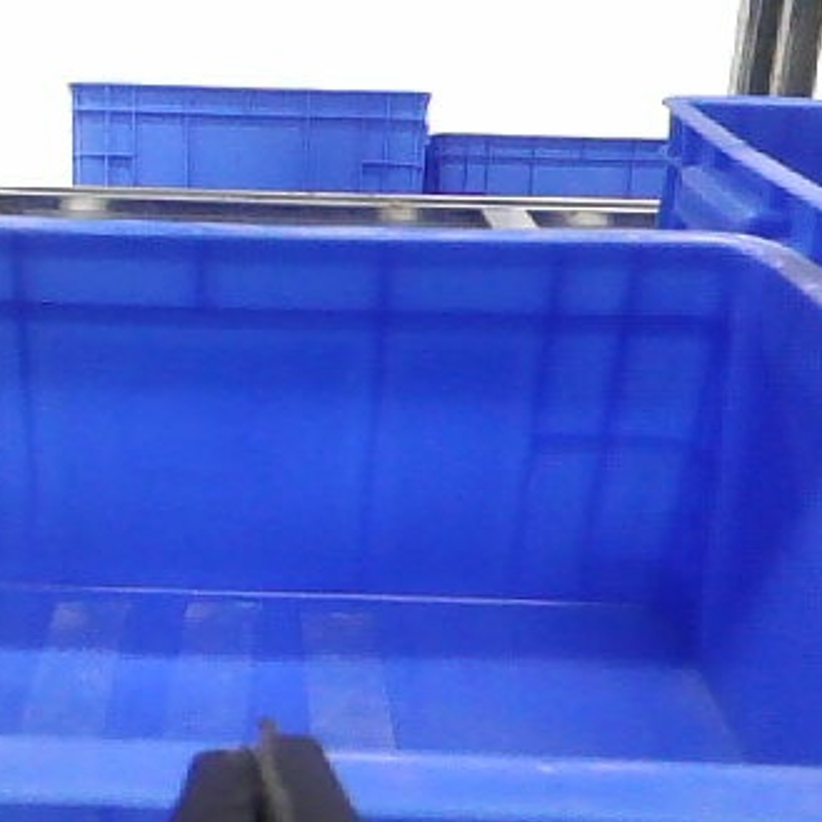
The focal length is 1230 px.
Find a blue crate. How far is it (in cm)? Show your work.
Position in the image: (146, 136)
Endpoints: (77, 133), (426, 144)
Size in the image = sqrt((426 - 77)^2 + (144 - 133)^2) = 349 px
Real size ≈ 38.0 cm
Depth = focal length * real size / size in the image = 1230 * 38.0 / 349 = 133.9 cm
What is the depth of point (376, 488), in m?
0.502
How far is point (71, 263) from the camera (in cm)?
46.2
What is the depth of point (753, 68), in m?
1.337
